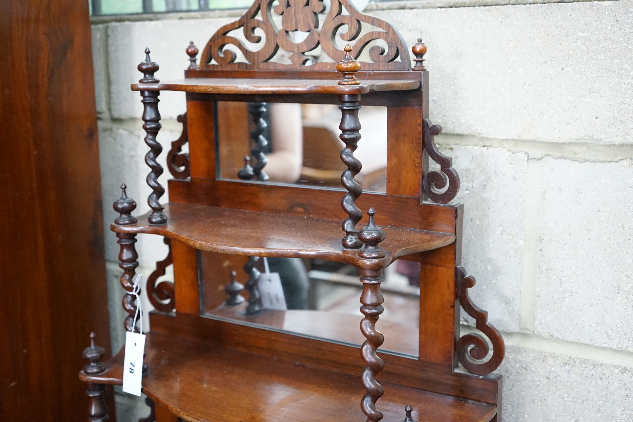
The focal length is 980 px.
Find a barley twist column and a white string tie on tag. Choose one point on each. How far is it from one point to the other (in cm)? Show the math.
Barley twist column: at (152, 139), depth ≈ 138.7 cm
White string tie on tag: at (138, 303), depth ≈ 144.9 cm
Difference across the image ≈ 23.9 cm
Depth difference = 144.9 - 138.7 = 6.2 cm
Distance = √(difference across the image² + depth difference²) = √(23.9² + 6.2²) = 24.7 cm
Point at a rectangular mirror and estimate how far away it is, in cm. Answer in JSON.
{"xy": [316, 298], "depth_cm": 150.5}
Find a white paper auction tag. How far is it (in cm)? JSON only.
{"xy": [133, 362], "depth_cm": 141.7}
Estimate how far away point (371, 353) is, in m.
1.215
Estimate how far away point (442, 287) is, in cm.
134.3
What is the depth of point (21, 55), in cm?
150.8
